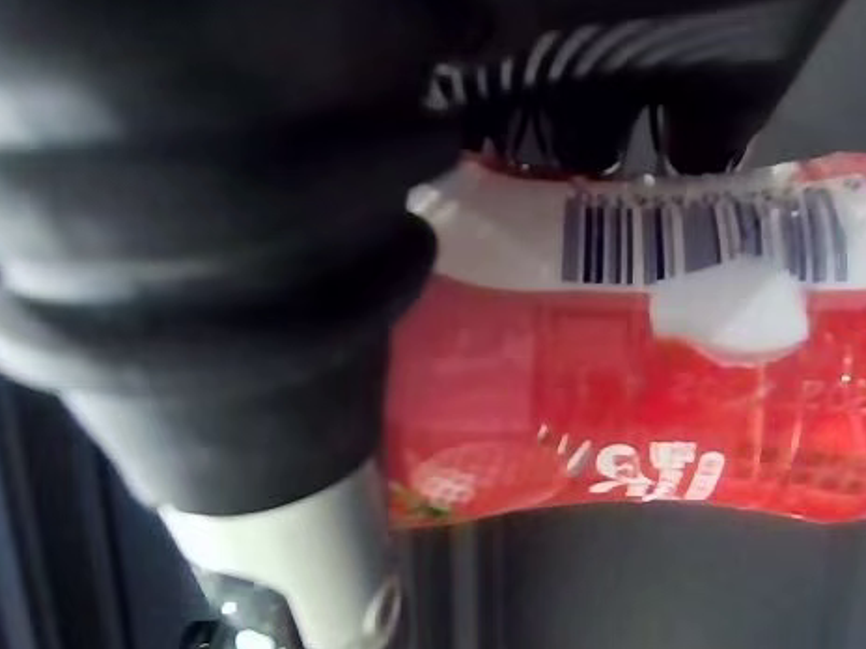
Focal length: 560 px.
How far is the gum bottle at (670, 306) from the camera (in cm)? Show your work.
Physical size ≈ 5.0 cm
Opposite edges: (669, 179), (673, 500)
Apparent size = √((673 - 669)² + (500 - 179)²) = 321 px
Depth = focal length × physical size / apparent size = 560 × 5.0 / 321 = 8.7 cm
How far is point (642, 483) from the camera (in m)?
0.088
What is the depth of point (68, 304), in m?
0.048
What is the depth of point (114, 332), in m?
0.049
